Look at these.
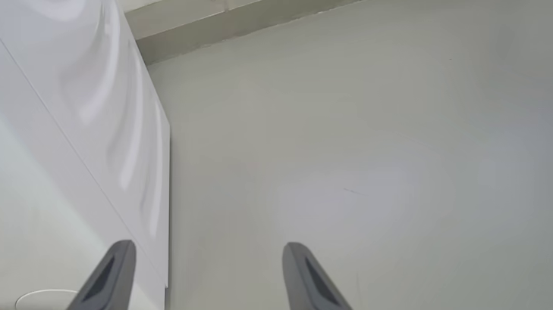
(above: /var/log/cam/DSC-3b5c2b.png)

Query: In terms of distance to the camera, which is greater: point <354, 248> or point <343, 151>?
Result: point <343, 151>
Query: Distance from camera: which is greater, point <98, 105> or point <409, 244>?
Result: point <409, 244>
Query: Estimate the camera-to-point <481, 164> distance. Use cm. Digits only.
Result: 52
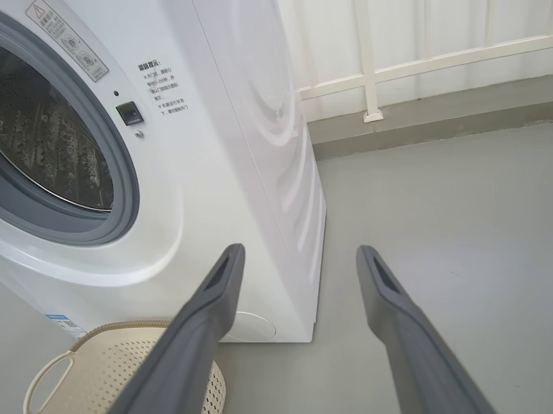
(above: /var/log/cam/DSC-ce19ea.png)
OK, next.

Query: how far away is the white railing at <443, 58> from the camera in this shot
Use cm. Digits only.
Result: 84
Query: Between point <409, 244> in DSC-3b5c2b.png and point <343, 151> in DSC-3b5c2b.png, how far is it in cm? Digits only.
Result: 17
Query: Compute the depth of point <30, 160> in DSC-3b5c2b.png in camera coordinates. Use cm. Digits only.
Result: 22
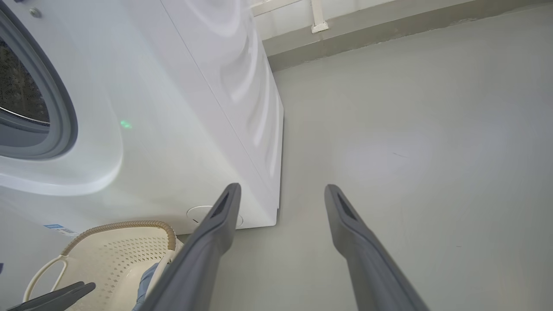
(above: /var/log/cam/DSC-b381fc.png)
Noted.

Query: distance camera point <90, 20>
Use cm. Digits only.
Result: 15
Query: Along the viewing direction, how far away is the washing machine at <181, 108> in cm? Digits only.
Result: 20
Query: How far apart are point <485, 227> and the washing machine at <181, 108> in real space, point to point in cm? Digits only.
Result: 44
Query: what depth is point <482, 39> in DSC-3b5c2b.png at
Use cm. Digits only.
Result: 71
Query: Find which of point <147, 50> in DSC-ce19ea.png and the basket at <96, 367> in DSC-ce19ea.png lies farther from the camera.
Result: basket at <96, 367> in DSC-ce19ea.png
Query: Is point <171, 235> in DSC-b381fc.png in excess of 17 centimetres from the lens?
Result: yep
